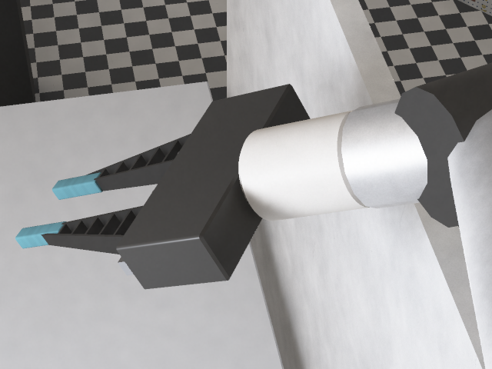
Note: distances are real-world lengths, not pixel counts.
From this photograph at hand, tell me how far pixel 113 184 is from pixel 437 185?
240mm

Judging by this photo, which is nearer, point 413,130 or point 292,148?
point 413,130

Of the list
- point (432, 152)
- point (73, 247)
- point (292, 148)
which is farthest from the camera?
point (73, 247)

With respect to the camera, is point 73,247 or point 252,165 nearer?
point 252,165

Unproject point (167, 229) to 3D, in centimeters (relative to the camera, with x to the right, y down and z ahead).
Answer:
(-4.0, 2.3, 56.1)

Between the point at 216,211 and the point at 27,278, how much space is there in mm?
621

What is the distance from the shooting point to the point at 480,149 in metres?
0.45

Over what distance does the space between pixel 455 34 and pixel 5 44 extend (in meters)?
0.97

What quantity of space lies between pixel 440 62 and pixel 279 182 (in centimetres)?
183.0

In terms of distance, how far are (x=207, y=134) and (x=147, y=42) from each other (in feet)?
5.79

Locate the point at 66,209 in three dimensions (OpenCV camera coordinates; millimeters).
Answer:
(-196, 27, 1199)

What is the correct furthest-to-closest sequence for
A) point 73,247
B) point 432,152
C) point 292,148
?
1. point 73,247
2. point 292,148
3. point 432,152

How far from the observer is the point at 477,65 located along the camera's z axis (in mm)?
2318

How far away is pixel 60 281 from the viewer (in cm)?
112.9

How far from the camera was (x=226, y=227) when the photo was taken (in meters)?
0.56

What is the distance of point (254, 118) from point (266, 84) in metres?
0.48

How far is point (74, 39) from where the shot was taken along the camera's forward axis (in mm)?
2364

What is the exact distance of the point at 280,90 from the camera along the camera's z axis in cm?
62.5

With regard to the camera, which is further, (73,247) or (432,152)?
(73,247)

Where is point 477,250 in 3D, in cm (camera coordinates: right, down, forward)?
(8.3, 2.4, 39.5)

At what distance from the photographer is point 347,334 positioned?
87.7 centimetres

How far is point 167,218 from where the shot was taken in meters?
0.57

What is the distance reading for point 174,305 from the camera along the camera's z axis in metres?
1.11
